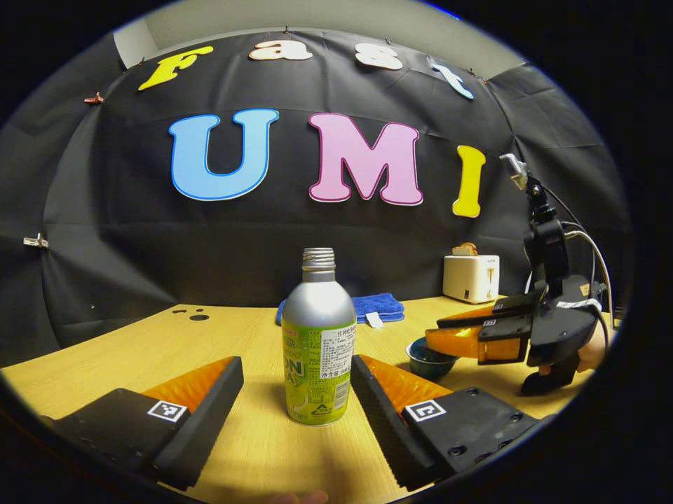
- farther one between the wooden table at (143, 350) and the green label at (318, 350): wooden table
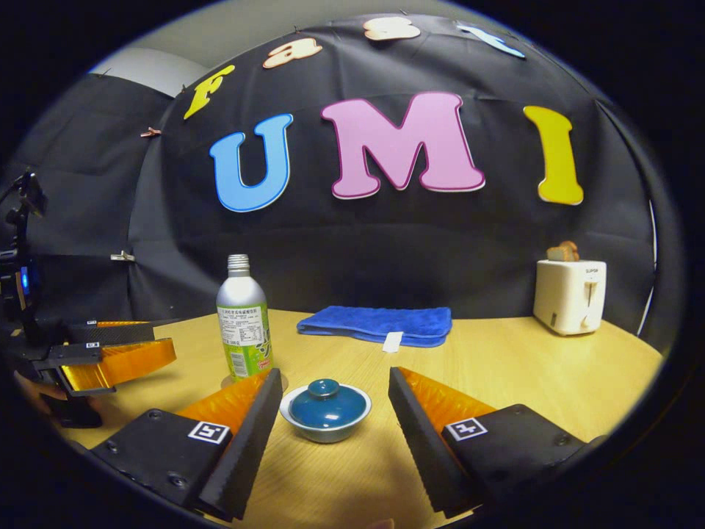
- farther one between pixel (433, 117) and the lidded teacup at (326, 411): pixel (433, 117)
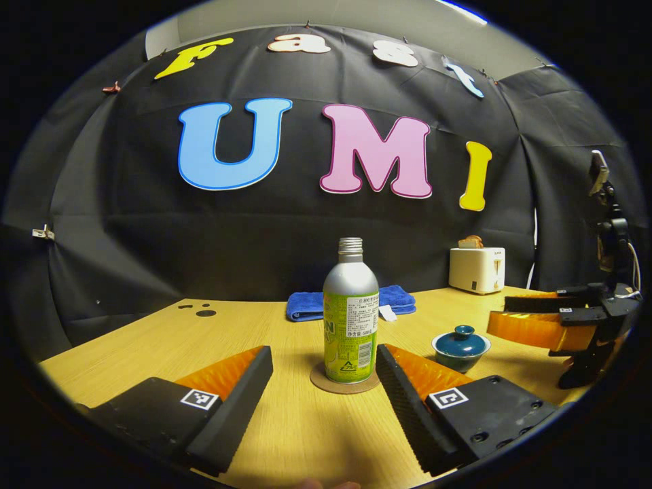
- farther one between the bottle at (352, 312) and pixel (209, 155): pixel (209, 155)
